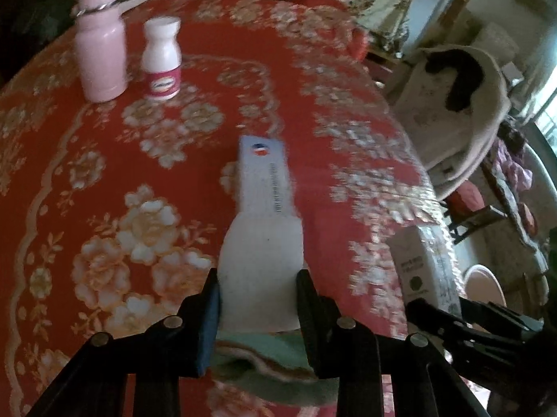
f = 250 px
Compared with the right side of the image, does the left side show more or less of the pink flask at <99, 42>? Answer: more
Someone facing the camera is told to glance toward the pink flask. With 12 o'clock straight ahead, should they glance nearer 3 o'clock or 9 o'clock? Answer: 3 o'clock
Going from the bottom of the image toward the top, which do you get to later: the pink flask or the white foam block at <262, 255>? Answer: the pink flask
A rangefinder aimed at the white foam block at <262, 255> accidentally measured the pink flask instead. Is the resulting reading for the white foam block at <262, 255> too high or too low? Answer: too high
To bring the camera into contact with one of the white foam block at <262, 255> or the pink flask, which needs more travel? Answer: the pink flask
